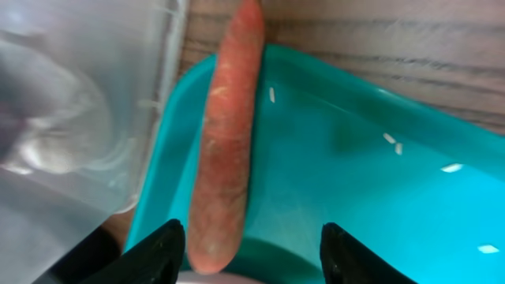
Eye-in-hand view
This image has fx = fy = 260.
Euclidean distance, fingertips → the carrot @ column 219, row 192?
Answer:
28 mm
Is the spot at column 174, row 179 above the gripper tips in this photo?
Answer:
yes
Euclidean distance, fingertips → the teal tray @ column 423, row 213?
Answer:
89 mm
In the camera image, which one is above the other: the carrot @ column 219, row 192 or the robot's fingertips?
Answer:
the carrot @ column 219, row 192
